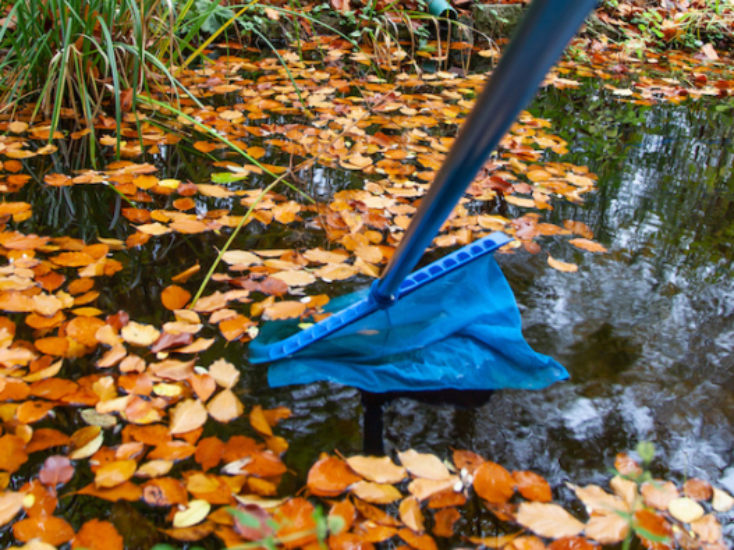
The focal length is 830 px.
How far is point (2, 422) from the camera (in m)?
1.01
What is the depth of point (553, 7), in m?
0.66
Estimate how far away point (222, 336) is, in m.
1.18
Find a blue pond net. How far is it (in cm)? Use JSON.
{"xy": [418, 341], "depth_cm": 113.7}
